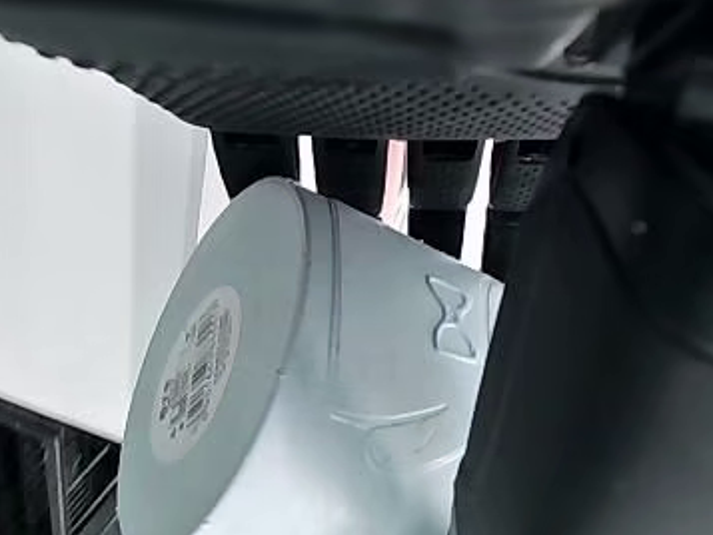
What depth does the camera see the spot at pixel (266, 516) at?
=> 8.1 centimetres
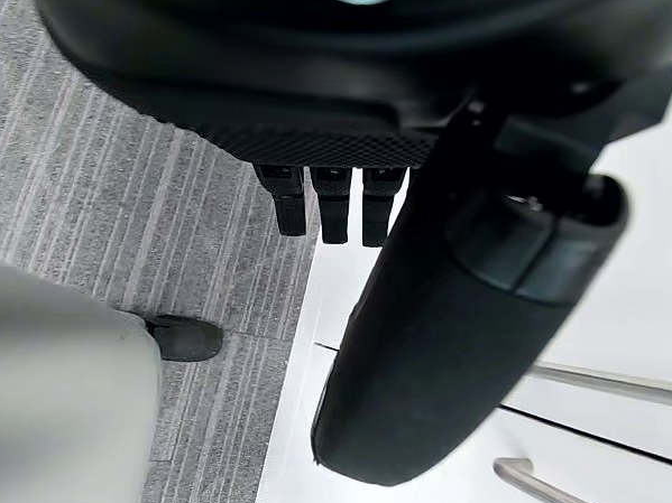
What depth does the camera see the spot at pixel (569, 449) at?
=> 17.3 centimetres
